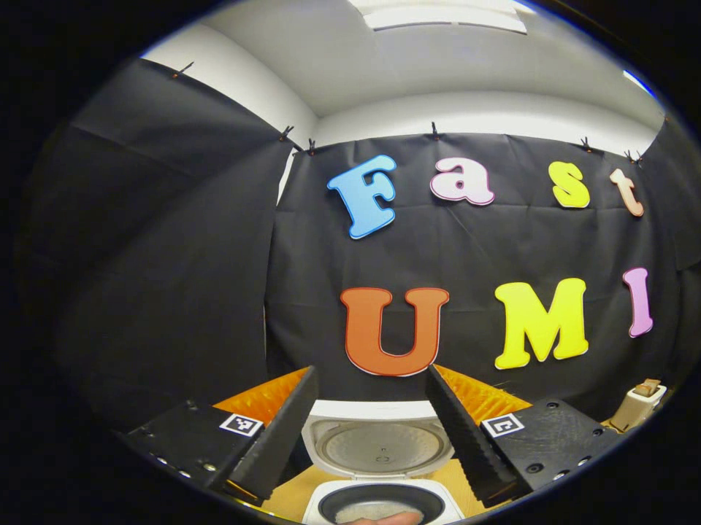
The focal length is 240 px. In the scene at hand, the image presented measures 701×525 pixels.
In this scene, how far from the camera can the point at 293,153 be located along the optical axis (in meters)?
0.948

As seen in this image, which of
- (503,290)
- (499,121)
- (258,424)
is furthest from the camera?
(499,121)

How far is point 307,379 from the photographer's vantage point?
0.126 m

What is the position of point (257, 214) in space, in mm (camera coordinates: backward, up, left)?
(-732, 182, 318)

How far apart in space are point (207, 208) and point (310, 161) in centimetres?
52.1

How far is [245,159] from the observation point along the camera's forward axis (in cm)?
69.3

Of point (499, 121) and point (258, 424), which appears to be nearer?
point (258, 424)

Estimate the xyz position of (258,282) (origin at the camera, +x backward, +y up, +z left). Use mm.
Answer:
(-704, -71, 295)

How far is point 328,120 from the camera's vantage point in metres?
1.486

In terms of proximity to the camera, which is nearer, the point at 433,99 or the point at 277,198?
the point at 277,198

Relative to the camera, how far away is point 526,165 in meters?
0.613

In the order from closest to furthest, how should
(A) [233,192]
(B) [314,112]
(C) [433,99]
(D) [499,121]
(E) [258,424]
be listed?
(E) [258,424]
(A) [233,192]
(D) [499,121]
(C) [433,99]
(B) [314,112]

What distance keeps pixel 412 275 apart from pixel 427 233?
156 millimetres

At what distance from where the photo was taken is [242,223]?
2.232 feet

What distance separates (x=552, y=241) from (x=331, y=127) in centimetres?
157.4

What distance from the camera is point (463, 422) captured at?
0.226 feet

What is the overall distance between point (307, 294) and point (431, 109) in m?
1.350

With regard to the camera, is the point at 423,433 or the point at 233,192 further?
the point at 233,192

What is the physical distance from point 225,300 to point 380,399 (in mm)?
536

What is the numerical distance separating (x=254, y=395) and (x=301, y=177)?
925 millimetres

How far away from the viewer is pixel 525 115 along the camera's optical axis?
0.752 meters

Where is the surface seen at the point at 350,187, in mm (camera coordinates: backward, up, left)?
(-798, 304, 4)

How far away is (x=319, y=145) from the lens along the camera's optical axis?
37.65 inches
